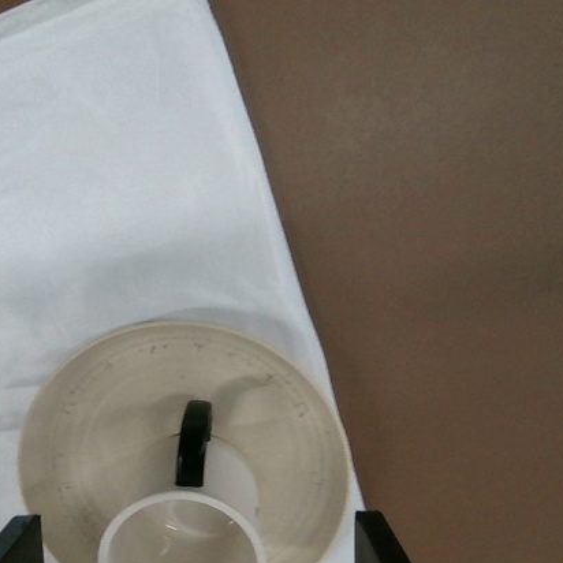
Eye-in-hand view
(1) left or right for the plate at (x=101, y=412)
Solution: left
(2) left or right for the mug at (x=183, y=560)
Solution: left
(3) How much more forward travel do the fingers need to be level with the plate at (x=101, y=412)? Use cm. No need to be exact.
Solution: about 21 cm
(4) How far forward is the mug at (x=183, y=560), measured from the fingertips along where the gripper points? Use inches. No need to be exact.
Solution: about 8 in
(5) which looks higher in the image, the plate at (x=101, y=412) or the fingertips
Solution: the plate at (x=101, y=412)
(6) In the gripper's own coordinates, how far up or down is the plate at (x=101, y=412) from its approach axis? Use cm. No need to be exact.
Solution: down 2 cm
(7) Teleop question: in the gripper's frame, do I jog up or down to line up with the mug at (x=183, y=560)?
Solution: down
